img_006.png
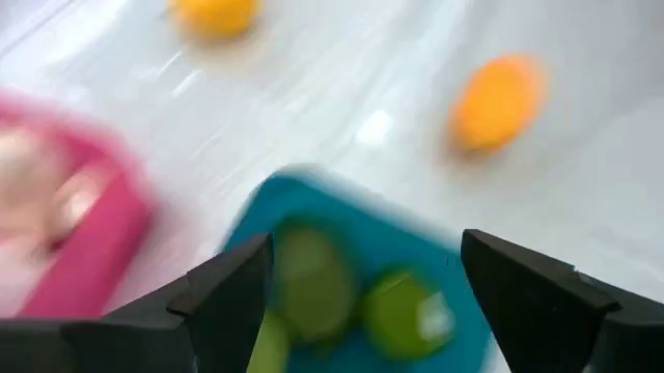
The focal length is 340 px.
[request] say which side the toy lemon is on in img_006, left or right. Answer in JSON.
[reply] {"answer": "right"}
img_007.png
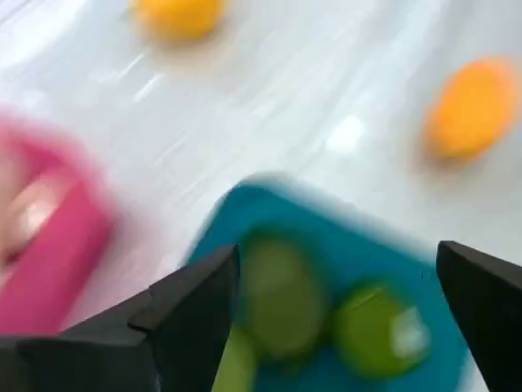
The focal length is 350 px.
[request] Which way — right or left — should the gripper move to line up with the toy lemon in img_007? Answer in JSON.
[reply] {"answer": "right"}
